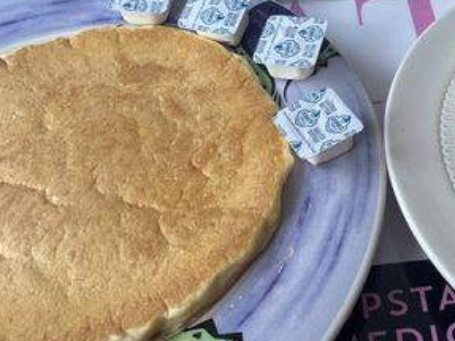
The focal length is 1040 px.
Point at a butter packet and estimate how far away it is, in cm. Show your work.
Pixel: (319, 126)
Edge pixels: (275, 121), (362, 129)
Apparent size = √((362 - 275)² + (129 - 121)²) = 87 px
Actual size ≈ 4.2 cm
Depth = focal length · actual size / apparent size = 1040 · 4.2 / 87 = 50.2 cm
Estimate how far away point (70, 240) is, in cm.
47.7
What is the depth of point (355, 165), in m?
0.495
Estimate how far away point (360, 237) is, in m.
0.472
